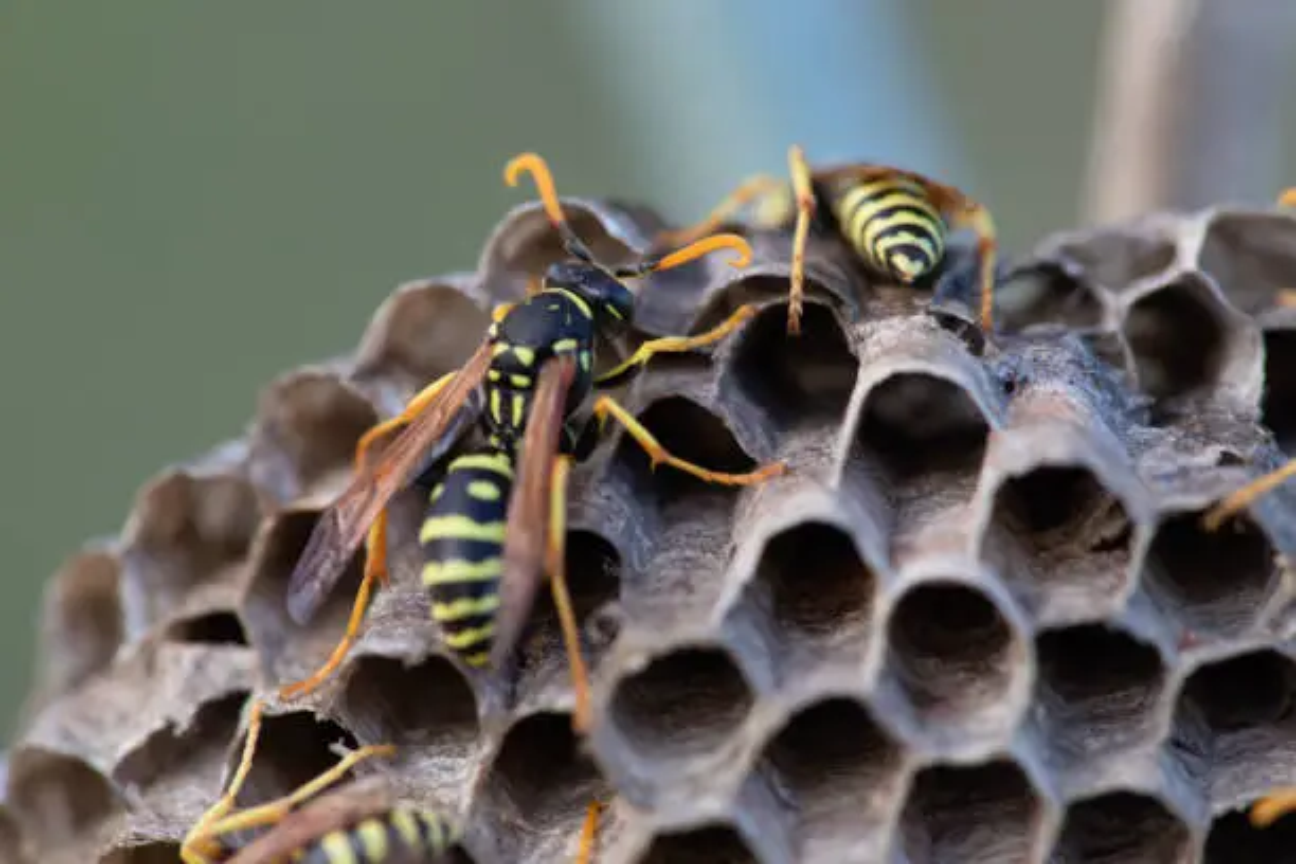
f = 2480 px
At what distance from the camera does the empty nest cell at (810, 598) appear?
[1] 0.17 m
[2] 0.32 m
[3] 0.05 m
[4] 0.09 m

4

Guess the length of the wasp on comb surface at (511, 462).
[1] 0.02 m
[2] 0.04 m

1

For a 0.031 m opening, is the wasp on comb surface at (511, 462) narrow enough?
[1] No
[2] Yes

2

